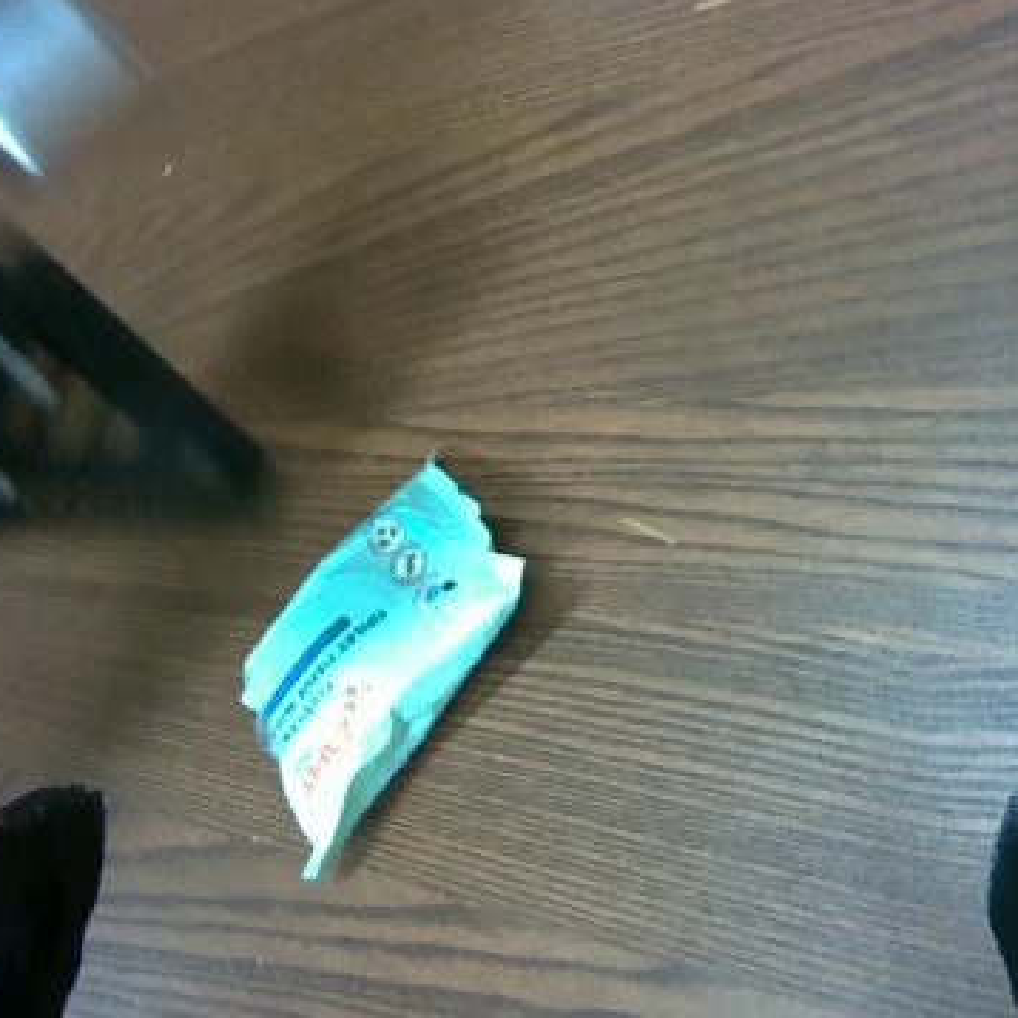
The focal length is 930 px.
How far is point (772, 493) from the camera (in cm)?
27.2
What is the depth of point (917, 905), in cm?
22.7
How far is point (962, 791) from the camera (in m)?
0.23
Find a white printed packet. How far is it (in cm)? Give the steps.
Location: (373, 644)
Edge pixels: (279, 770), (479, 511)
Size in the image = √((479 − 279)² + (770 − 511)²) = 327 px
Physical size ≈ 10.6 cm
Distance from the camera = focal length × physical size / size in the image = 930 × 10.6 / 327 = 30.1 cm
